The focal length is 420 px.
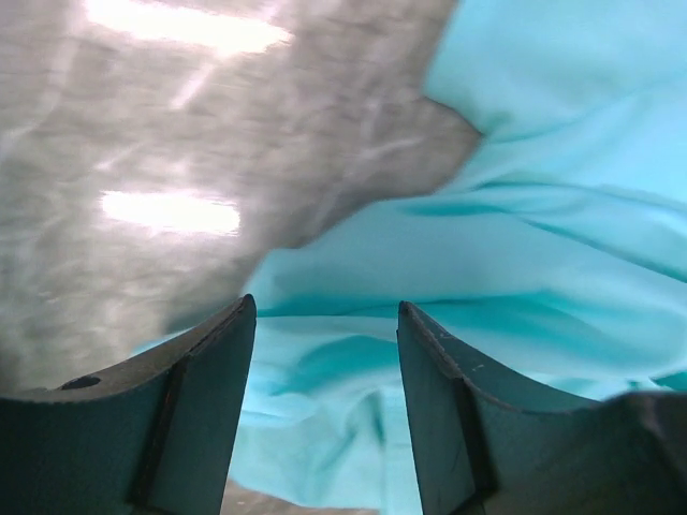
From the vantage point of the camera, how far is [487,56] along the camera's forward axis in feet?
0.60

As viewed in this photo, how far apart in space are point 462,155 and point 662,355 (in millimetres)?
131

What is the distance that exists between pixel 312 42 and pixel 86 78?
0.309ft

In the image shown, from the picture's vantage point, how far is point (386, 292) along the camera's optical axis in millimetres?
199

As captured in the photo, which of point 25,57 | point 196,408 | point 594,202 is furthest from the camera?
point 594,202

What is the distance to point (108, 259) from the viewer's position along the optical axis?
20.3cm

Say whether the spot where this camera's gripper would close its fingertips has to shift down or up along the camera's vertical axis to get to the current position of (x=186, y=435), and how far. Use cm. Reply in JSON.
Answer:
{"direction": "down", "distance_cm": 1.9}

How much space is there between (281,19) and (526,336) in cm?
17.5

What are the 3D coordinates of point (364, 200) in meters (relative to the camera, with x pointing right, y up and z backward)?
(0.011, 0.029, -0.203)

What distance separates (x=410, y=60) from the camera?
179 millimetres

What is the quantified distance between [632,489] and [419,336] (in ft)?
0.25

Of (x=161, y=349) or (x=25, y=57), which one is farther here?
(x=25, y=57)

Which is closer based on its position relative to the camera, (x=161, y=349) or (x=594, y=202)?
(x=161, y=349)

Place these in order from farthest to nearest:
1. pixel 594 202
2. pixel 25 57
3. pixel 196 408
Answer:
pixel 594 202, pixel 25 57, pixel 196 408

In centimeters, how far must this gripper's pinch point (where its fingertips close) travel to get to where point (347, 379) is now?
7.4

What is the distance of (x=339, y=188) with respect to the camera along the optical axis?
0.654ft

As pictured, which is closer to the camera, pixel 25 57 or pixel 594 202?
pixel 25 57

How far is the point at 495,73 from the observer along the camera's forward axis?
185 mm

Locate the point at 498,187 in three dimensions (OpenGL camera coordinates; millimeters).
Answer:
(73, 34, -197)

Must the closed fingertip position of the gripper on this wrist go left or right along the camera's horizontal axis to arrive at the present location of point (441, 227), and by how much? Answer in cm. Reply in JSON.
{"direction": "right", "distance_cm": 5.2}

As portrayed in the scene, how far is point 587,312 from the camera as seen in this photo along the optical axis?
0.20m

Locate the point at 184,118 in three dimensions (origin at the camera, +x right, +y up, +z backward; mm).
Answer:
(-68, 61, -180)

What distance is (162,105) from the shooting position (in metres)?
0.18

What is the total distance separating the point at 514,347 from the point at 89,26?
224 millimetres

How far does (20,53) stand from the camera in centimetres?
16.5

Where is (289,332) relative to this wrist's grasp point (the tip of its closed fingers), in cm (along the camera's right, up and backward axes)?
(-1.9, -1.7, -5.2)

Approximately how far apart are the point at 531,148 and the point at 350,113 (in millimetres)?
84
